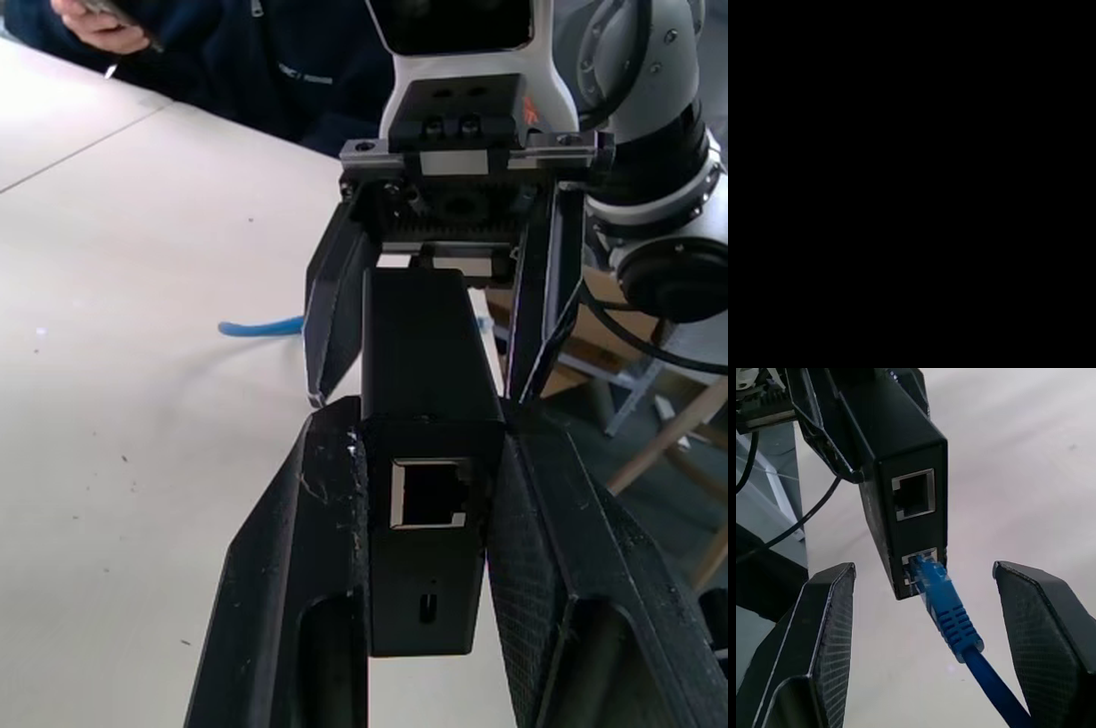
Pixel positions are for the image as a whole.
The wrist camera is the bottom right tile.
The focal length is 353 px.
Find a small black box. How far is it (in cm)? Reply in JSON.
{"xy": [903, 493], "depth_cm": 9.6}
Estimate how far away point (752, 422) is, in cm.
20.5
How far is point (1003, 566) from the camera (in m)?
0.106
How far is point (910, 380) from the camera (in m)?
0.112
